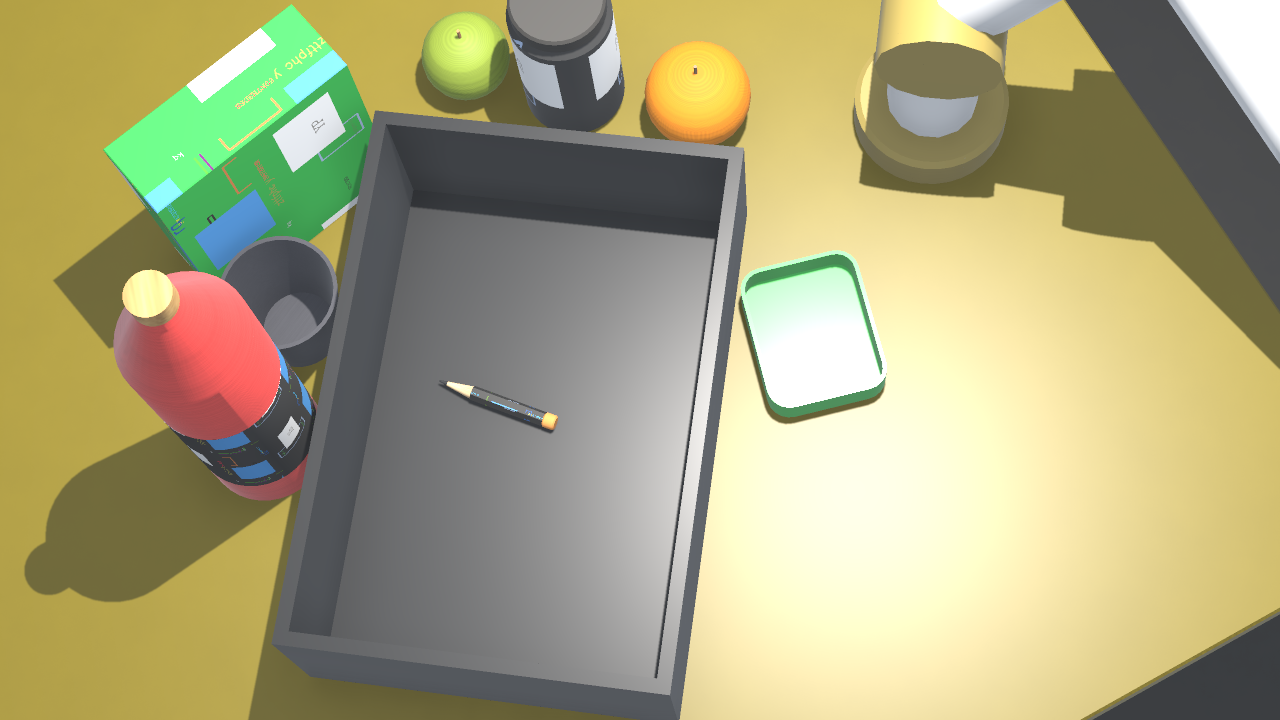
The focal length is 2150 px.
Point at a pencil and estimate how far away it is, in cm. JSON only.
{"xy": [505, 405], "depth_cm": 153.9}
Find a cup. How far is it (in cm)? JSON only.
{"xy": [288, 294], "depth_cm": 158.6}
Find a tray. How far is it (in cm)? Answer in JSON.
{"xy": [813, 333], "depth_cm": 155.2}
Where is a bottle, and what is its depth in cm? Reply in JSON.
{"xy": [216, 380], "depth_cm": 131.8}
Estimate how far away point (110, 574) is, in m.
1.532
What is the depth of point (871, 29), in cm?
163.0
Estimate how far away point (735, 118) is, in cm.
156.2
